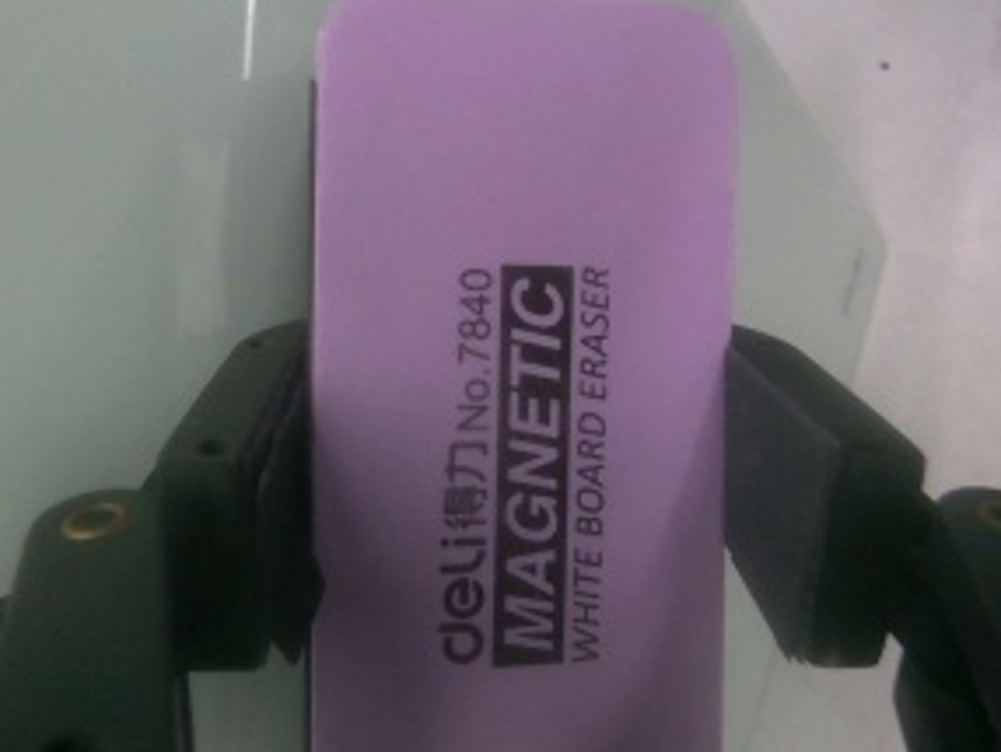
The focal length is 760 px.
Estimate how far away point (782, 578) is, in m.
0.075
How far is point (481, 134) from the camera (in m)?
0.082
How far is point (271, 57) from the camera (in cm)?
12.2
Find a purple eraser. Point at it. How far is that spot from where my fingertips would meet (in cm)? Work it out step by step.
Where the fingertips would meet: at (499, 383), depth ≈ 11.4 cm
Purple eraser: at (530, 113), depth ≈ 8.2 cm
Forward = object depth - fingertip depth = 8.2 - 11.4 = -3.2 cm
Right of the fingertips ≈ 0.1 cm
Down from the fingertips ≈ -3.1 cm
Straight-line distance = √(forward² + right² + down²) = √((-3.2)² + 0.1² + (-3.1)²) = 4.5 cm
